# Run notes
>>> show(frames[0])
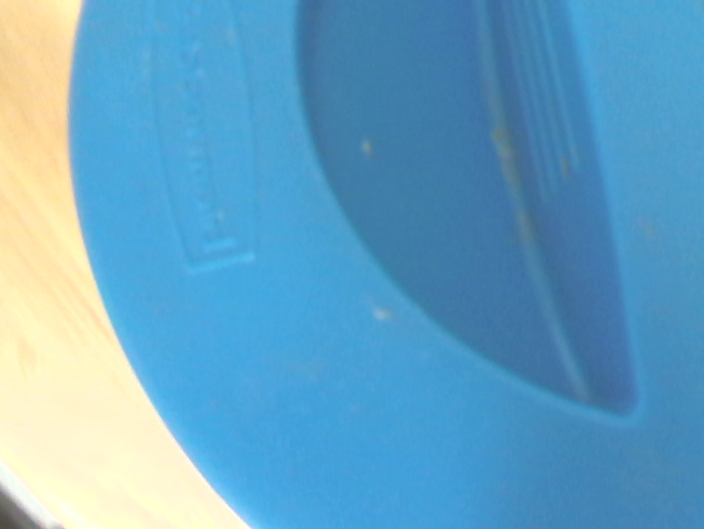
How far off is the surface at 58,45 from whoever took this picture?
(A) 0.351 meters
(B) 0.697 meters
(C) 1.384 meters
A

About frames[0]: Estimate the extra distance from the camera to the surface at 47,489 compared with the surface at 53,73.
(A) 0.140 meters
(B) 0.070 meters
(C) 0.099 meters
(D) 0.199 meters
C

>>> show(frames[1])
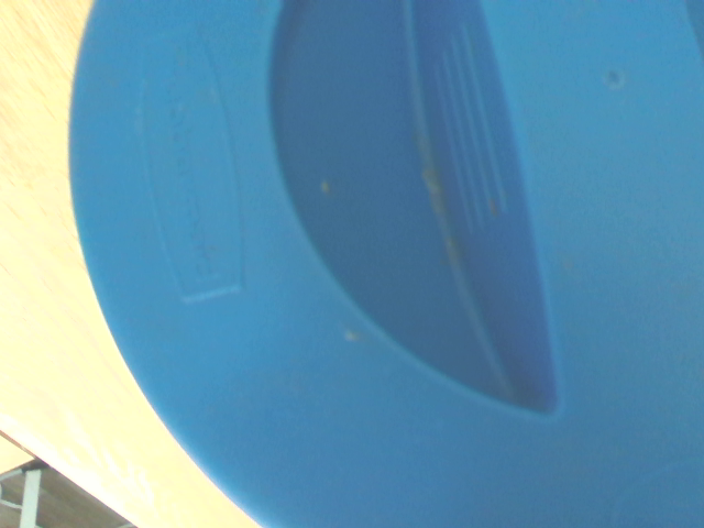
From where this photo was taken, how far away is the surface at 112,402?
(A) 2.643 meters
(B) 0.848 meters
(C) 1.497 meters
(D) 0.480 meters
D

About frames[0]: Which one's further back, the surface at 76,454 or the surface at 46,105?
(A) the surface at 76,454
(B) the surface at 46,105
A

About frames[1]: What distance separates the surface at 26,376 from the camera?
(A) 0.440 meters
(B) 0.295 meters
A

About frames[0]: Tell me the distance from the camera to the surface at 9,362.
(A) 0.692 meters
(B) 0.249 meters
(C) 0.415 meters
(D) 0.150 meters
C

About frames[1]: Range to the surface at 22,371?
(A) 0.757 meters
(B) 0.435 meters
B

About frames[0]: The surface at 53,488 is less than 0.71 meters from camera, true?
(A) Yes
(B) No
A

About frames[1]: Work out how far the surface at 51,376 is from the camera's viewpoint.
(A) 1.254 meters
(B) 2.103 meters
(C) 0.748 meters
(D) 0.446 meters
D

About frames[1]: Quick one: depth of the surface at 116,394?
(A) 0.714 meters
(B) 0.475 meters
B

